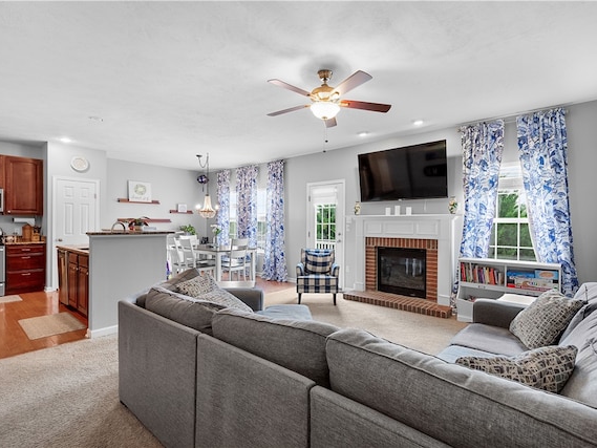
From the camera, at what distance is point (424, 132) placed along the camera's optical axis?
495cm

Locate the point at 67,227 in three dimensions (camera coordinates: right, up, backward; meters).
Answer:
(-4.17, -0.06, -6.02)

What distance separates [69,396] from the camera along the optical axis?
2396 mm

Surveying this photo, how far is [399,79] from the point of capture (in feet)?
10.4

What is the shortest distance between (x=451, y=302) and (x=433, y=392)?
4.09 m

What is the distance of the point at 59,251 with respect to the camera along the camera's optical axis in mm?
4822

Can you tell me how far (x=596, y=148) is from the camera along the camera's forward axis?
363 centimetres

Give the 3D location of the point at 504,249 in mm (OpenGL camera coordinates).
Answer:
(2782, -340, -4387)

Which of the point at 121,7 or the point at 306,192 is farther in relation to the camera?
the point at 306,192

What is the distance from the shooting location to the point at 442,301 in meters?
4.61

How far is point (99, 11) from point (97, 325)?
3006 mm

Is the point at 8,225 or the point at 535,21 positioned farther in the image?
the point at 8,225

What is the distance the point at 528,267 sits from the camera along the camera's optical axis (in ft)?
12.6

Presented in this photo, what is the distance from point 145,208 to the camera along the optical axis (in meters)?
7.82

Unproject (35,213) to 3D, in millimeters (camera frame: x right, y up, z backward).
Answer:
(-4701, 188, -5954)

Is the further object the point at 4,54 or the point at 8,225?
the point at 8,225

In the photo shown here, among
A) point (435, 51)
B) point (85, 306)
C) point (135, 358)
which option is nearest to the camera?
point (135, 358)

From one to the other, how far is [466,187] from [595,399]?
156 inches

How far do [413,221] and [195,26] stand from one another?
384cm

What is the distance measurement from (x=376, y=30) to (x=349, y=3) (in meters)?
0.37

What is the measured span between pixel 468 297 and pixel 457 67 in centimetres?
293

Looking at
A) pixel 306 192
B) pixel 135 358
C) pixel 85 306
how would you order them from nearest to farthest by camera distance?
pixel 135 358
pixel 85 306
pixel 306 192

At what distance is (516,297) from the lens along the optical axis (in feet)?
10.4
